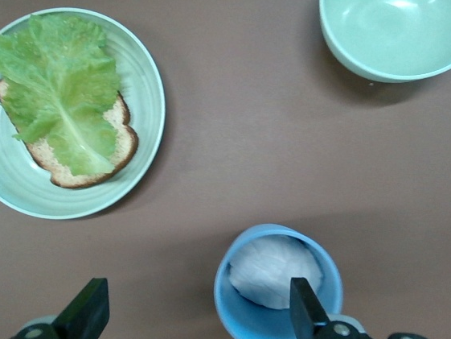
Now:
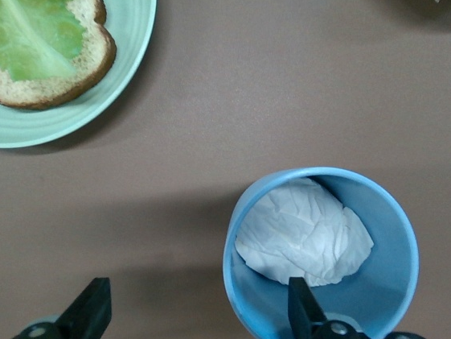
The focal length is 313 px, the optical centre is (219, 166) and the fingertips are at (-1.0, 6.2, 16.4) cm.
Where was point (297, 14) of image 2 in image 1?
[267, 101]
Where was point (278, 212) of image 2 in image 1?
[260, 255]
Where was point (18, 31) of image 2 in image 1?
[75, 142]
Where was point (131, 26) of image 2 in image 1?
[148, 123]
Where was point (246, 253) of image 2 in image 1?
[238, 285]
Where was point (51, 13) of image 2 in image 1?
[94, 124]
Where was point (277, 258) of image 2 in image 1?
[261, 288]
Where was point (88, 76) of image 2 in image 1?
[120, 163]
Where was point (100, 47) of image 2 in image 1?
[128, 141]
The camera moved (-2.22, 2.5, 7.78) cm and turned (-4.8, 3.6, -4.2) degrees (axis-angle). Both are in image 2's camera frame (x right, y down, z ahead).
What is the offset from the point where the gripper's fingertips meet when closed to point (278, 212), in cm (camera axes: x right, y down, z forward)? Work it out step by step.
Same point in image 1: (260, 255)
Lens distortion: small
Without the rotation = (260, 255) rotated by (4.8, -3.6, 4.2) degrees = (234, 229)
Shift in x = 234 - 278 = -44 px
Pixels from centre = 234 - 219 = 15 px
Depth = (focal length * move right - pixels from centre * move ahead) / shift = (313 * (-2.22) - 15 * 7.78) / (-44) = (-694.86 - 116.7) / (-44) = -811.56 / (-44) = 18.4 cm
Right of the camera = (x - centre x) * depth / focal length = (278 - 219) * 18.4 / 313 = 3.5 cm
Down from the camera = (y - centre y) * depth / focal length = (212 - 166) * 18.4 / 313 = 2.7 cm
Offset = (right, down, depth) - fingertips = (3.5, 2.7, 18.4) - (-1.0, 6.2, 16.4) = (4.5, -3.5, 2.0) cm
If I closed now, would that point be between the fingertips? no
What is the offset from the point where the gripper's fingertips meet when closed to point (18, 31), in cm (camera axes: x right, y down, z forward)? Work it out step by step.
Same point in image 1: (75, 142)
Lens distortion: small
Without the rotation = (75, 142) rotated by (4.8, -3.6, 4.2) degrees = (52, 102)
Shift in y = 102 - 31 = 71 px
Pixels from centre = 102 - 166 = -64 px
Depth = (focal length * move down - pixels from centre * move ahead) / shift = (313 * 2.5 - (-64) * 7.78) / 71 = (782.5 - (-497.92)) / 71 = 1280.42 / 71 = 18.0 cm
Right of the camera: about -11.7 cm
Down from the camera: about -7.9 cm
Offset = (right, down, depth) - fingertips = (-11.7, -7.9, 18.0) - (-1.0, 6.2, 16.4) = (-10.7, -14.1, 1.6) cm
If I closed now, would that point be between the fingertips? no
